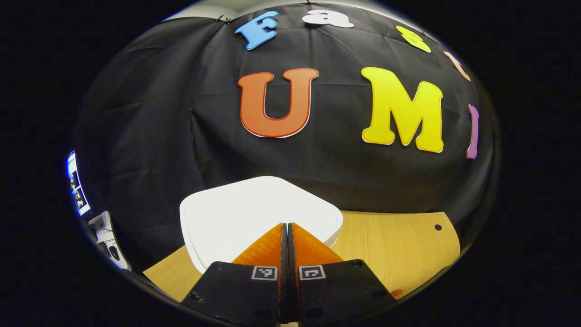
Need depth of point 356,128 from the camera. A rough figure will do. 15in
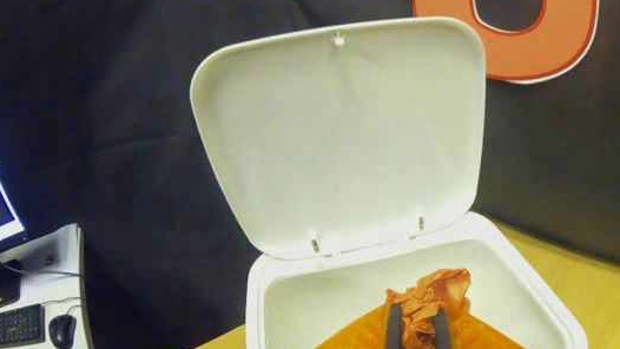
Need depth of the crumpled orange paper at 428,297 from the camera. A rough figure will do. 5in
